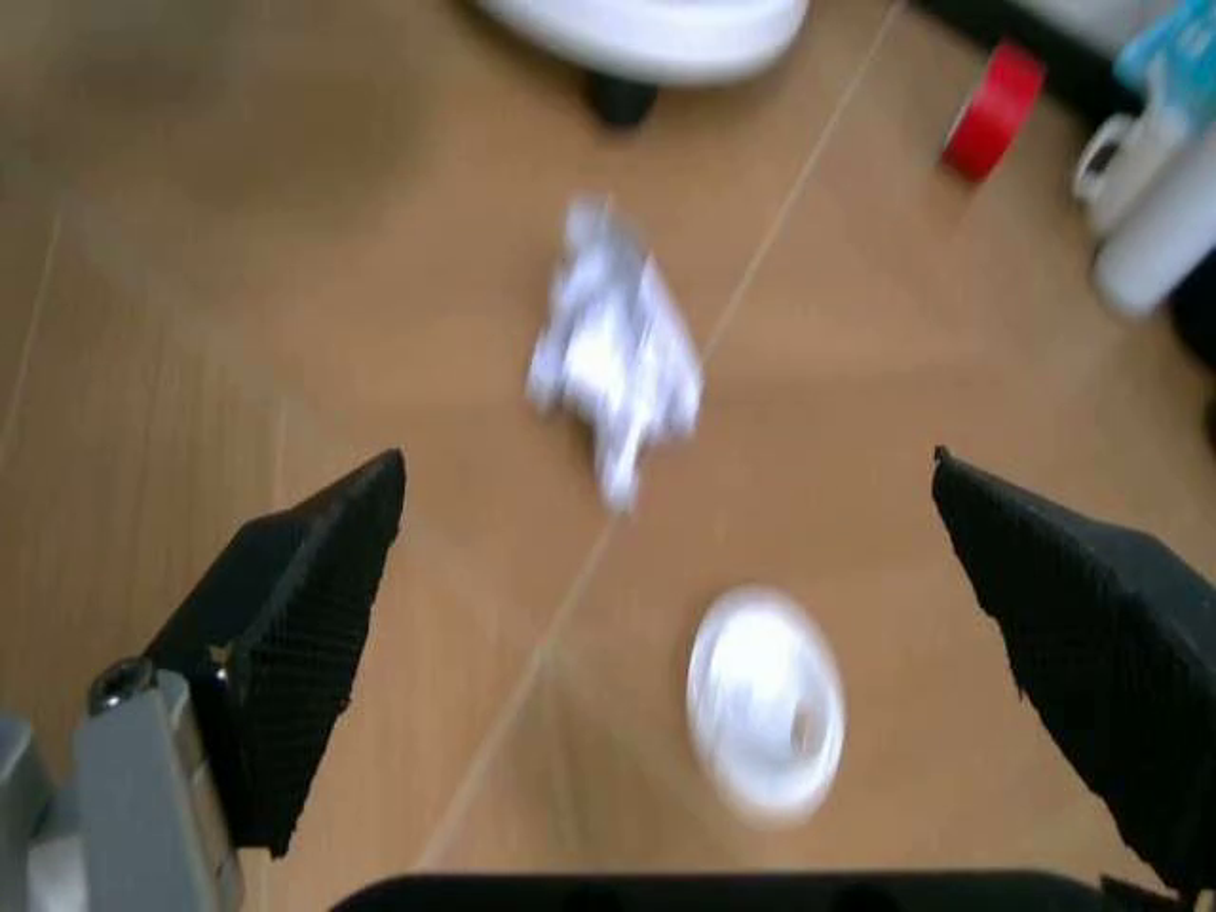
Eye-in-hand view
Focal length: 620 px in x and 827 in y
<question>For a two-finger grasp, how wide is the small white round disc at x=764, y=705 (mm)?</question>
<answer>101 mm</answer>
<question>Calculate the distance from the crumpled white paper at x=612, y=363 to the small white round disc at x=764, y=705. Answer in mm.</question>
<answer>181 mm</answer>
